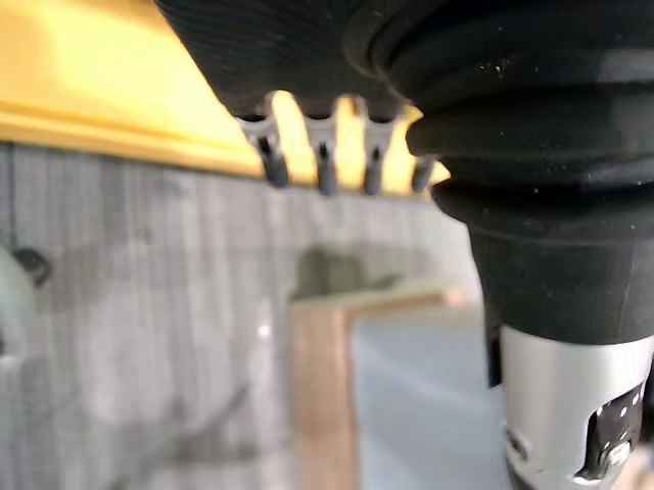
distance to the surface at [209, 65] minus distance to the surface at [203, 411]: -425 mm
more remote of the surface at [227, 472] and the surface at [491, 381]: the surface at [227, 472]
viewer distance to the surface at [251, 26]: 66 mm
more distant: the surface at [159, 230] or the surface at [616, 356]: the surface at [159, 230]
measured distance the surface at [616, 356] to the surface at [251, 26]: 94 mm
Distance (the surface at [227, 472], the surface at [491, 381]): 602 mm
